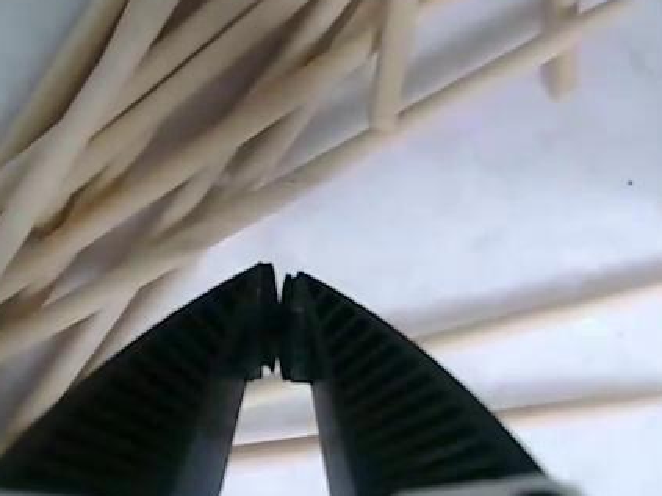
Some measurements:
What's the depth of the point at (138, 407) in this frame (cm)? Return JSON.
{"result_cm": 9.8}
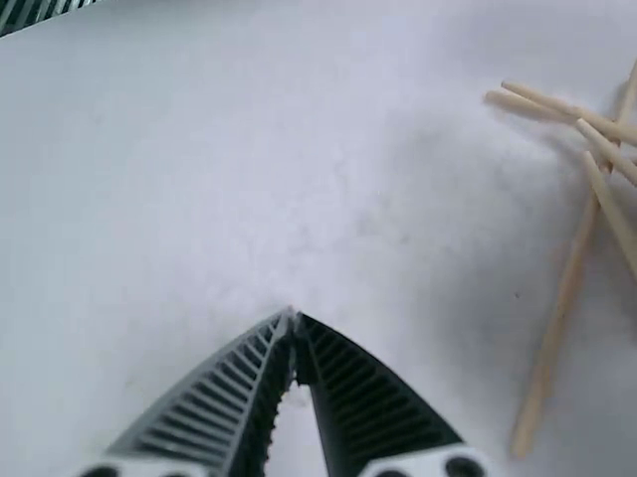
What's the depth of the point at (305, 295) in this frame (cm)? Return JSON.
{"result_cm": 22.0}
